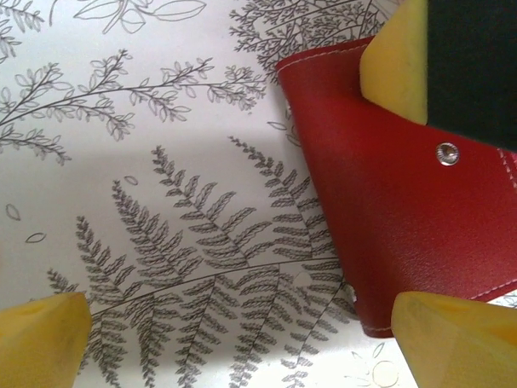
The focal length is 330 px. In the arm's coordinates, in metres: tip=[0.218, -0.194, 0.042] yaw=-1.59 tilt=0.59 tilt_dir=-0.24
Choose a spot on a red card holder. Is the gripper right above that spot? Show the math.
Red card holder: pixel (419, 223)
Where the gripper would land: (241, 285)
Gap right in the picture ≈ 0.062 m
Gap up in the picture ≈ 0.022 m
Picture right, in the arm's axes = (cos(yaw), sin(yaw)) = (cos(-1.59), sin(-1.59)) = (-0.019, -1.000)
Picture up, in the arm's axes = (-sin(yaw), cos(yaw)) = (1.000, -0.019)
Move = gap right × picture right + gap up × picture up = 0.062 × (-0.019, -1.000) + 0.022 × (1.000, -0.019) = (0.021, -0.062) m
Target = tip + move = (0.218, -0.194) + (0.021, -0.062) = (0.239, -0.256) m
Distance to move = √(0.021² + (-0.062)²) = 0.065 m
Lined up (within 0.02 m)? 0.065 ≥ 0.02, so no
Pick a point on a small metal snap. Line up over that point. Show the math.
Small metal snap: pixel (447, 153)
Where the gripper would land: (241, 285)
Gap right in the picture ≈ 0.073 m
Gap up in the picture ≈ 0.047 m
Picture right, in the arm's axes = (cos(yaw), sin(yaw)) = (cos(-1.59), sin(-1.59)) = (-0.019, -1.000)
Picture up, in the arm's axes = (-sin(yaw), cos(yaw)) = (1.000, -0.019)
Move = gap right × picture right + gap up × picture up = 0.073 × (-0.019, -1.000) + 0.047 × (1.000, -0.019) = (0.046, -0.074) m
Target = tip + move = (0.218, -0.194) + (0.046, -0.074) = (0.264, -0.268) m
Distance to move = √(0.046² + (-0.074)²) = 0.087 m
Lined up already (within 0.02 m)? 0.087 ≥ 0.02, so no
